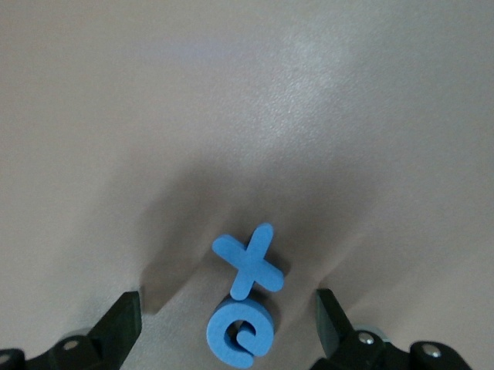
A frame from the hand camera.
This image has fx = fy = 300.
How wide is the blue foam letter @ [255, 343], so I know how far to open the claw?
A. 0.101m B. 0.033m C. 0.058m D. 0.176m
B

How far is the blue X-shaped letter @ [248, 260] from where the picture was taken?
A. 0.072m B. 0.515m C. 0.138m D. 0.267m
C

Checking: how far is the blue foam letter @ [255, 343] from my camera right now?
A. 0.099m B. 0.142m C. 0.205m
B

